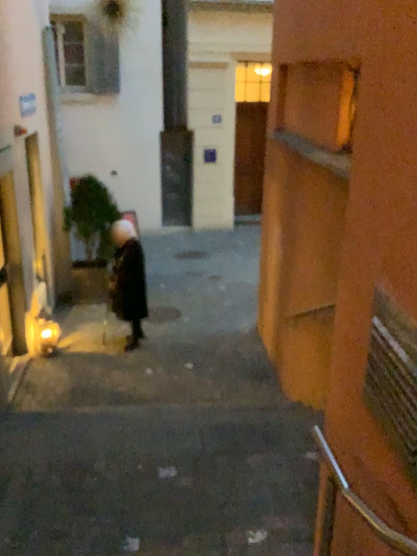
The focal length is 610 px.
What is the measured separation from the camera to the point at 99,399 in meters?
4.35

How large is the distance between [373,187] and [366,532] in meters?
1.06

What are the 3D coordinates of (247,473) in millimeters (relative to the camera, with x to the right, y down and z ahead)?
(217, 1093, 3402)

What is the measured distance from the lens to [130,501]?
3.14 meters

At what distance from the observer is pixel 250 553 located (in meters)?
2.76

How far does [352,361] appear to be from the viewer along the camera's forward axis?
2.09 meters

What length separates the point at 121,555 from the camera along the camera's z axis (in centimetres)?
275

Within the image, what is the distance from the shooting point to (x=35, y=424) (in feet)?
13.0

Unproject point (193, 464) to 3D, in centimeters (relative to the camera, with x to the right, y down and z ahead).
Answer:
(-9, 107, 349)

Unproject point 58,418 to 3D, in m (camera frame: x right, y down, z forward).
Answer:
(-0.99, 0.93, 4.03)

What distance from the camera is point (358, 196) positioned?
201cm

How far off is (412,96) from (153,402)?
125 inches

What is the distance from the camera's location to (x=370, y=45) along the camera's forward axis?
184 cm

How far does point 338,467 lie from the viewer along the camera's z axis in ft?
7.23

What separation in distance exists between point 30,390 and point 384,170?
11.5 ft

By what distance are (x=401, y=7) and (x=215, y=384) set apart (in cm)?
334

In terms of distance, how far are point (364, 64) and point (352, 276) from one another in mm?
663
